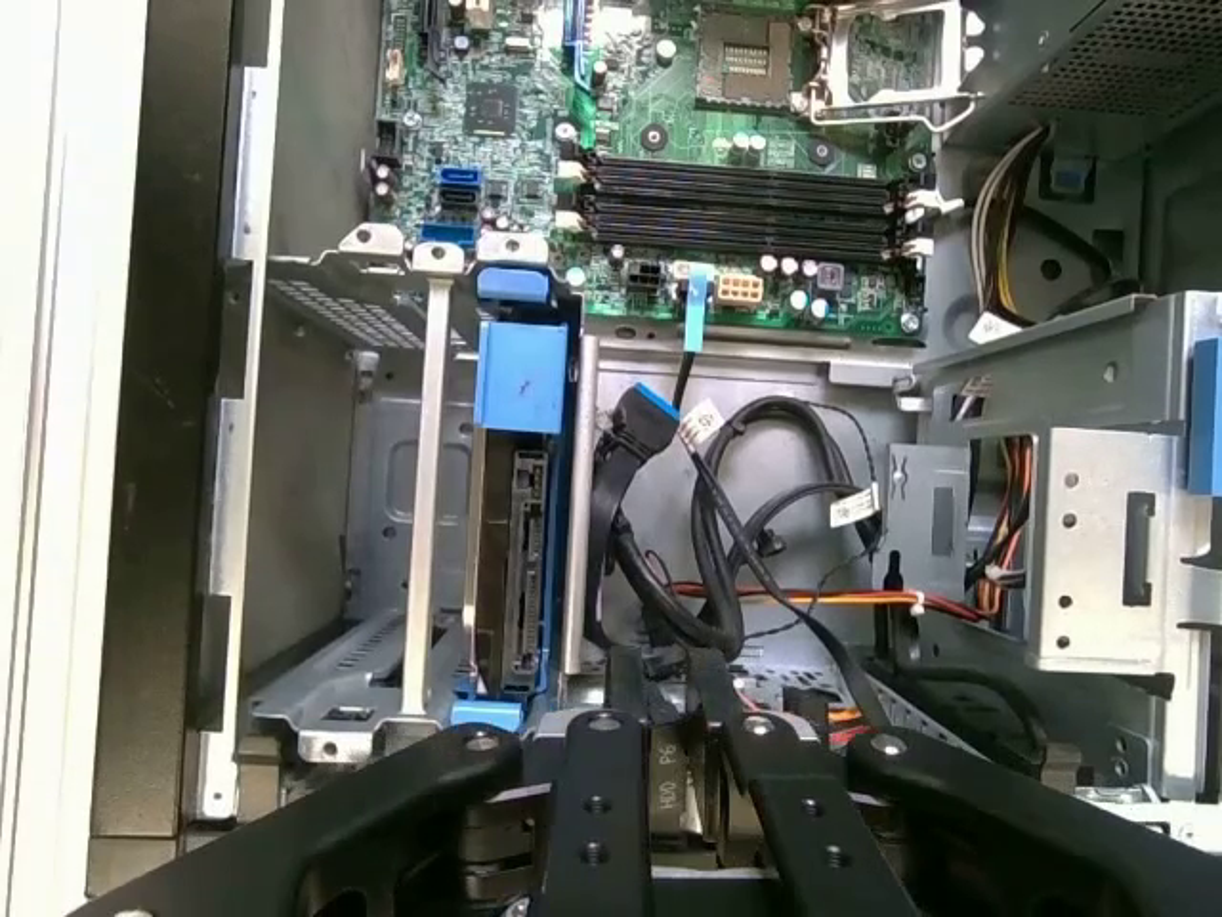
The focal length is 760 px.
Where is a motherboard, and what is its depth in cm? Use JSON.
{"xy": [631, 132], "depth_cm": 33.1}
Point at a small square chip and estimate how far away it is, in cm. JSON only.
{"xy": [489, 115], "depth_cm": 32.7}
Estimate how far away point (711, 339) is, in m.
0.339
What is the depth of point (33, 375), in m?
0.333
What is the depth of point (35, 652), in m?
0.331
